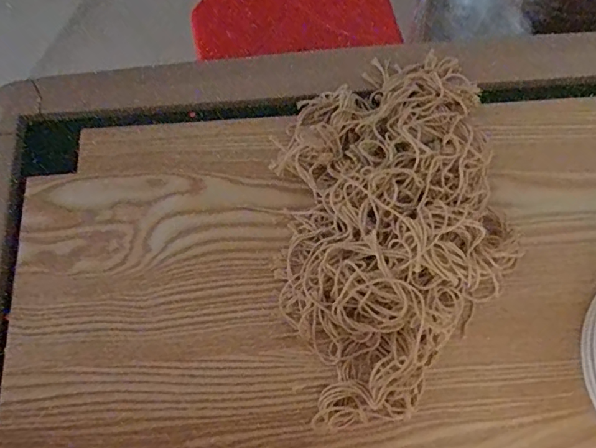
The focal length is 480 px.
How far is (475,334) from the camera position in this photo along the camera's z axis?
351 mm

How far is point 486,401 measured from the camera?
338mm

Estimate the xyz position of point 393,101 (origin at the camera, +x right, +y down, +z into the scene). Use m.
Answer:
(0.076, -0.098, 0.380)

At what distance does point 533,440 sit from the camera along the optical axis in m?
0.329

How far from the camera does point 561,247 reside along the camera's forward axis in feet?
1.226

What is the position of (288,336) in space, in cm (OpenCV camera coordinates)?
(-0.7, 8.2, 34.8)

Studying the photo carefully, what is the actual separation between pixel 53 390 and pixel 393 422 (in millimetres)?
243

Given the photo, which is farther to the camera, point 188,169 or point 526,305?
point 188,169

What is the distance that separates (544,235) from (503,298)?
0.063m

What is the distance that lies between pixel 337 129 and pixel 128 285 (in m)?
0.200

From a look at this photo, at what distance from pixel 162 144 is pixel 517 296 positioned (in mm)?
308

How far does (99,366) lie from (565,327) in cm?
34.6

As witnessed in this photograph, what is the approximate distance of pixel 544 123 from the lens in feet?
1.323

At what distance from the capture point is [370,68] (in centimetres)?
42.4

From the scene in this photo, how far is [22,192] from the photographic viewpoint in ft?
1.256

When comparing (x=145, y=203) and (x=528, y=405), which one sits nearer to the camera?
(x=528, y=405)

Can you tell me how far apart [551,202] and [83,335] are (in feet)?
1.251

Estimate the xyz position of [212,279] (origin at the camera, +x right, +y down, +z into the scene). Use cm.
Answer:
(-6.6, 4.2, 36.6)

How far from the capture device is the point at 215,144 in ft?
1.329

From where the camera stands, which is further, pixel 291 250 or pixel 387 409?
pixel 291 250

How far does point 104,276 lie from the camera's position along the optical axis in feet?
1.211
